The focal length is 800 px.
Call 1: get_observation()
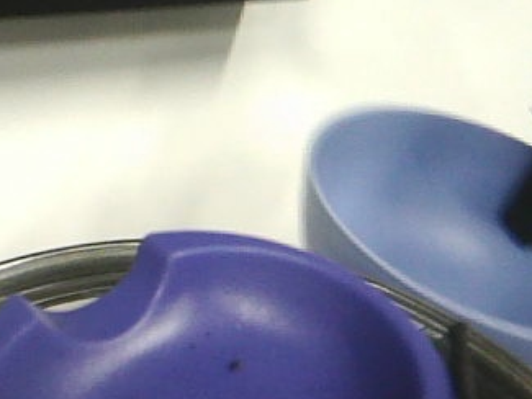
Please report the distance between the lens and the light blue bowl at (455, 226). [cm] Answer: approximately 38.7 cm
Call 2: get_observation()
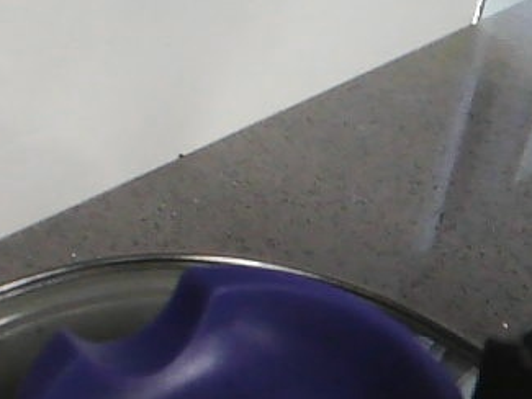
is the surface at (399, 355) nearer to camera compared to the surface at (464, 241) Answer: yes
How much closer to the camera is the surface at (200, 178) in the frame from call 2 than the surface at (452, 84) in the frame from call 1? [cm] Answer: 23.4 cm
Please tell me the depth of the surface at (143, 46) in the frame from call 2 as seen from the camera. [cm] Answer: approximately 43.3 cm
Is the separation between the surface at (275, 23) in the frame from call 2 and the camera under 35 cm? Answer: no
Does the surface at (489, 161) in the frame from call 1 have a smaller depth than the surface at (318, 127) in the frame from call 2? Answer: yes
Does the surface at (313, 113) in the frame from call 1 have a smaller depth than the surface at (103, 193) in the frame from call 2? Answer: no
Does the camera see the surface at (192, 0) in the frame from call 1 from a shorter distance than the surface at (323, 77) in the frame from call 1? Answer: yes
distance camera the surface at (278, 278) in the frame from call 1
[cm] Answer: approximately 10.8 cm
